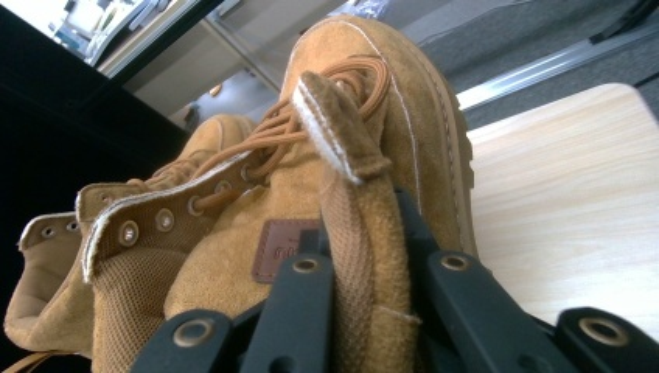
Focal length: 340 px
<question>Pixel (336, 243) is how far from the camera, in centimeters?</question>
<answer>About 7.8 cm.</answer>
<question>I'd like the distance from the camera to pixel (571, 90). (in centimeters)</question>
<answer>It's 102.9 cm away.</answer>
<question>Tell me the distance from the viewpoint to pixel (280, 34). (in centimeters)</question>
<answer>It's about 163.2 cm away.</answer>
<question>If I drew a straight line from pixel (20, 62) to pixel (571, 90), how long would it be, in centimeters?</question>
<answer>About 168.2 cm, straight-line.</answer>
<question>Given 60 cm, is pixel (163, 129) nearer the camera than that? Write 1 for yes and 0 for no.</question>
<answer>0</answer>
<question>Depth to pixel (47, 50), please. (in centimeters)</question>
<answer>108.9 cm from the camera.</answer>
